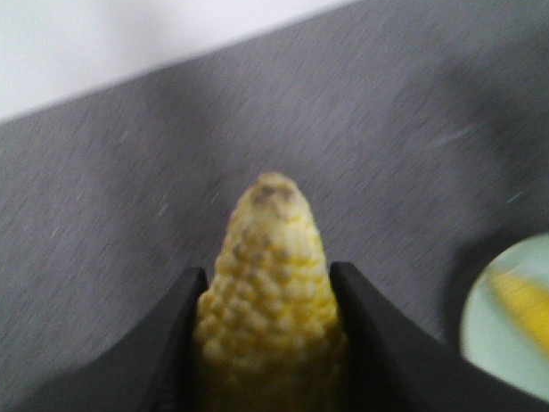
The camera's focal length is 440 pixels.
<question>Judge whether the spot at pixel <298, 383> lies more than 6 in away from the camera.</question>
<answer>no</answer>
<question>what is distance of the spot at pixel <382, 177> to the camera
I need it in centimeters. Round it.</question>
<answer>40 cm</answer>
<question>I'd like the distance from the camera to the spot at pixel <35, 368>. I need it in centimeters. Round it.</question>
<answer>36 cm</answer>
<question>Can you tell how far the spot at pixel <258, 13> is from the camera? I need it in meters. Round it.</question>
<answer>0.44 m</answer>
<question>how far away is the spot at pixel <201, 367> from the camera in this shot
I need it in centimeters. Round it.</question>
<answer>10 cm</answer>
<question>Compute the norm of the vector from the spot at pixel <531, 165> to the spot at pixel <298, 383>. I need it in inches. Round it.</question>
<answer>15 in</answer>
